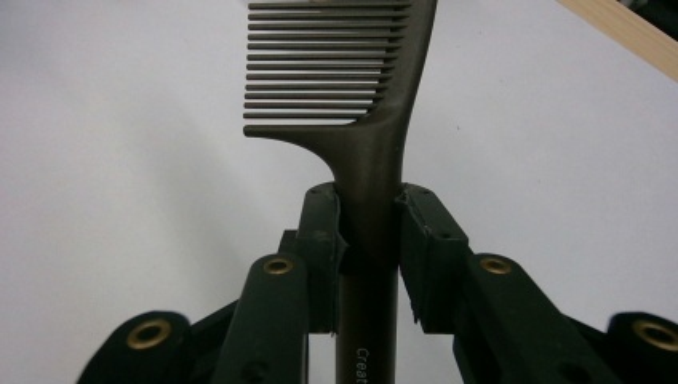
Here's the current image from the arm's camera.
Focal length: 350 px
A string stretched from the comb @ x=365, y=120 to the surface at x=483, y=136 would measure 19.9 cm.
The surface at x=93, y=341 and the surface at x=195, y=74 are 17.9 cm apart.
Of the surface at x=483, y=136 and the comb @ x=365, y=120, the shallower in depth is the comb @ x=365, y=120.
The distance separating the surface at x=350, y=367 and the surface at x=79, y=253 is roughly 18.3 cm.
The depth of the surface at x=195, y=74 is 25.0 cm.
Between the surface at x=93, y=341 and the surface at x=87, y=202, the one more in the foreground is the surface at x=93, y=341.
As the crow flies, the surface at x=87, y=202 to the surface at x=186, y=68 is 11.4 cm.
